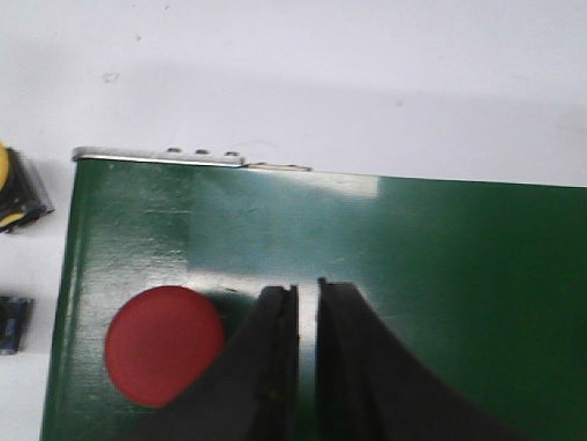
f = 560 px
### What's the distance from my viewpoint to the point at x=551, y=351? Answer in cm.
27.0 cm

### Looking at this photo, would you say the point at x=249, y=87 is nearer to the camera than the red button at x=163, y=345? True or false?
False

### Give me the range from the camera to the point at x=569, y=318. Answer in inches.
10.7 in

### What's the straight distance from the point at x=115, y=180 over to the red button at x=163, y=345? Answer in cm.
9.4 cm

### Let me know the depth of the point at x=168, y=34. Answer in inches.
13.6 in

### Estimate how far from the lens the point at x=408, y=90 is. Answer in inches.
14.0 in

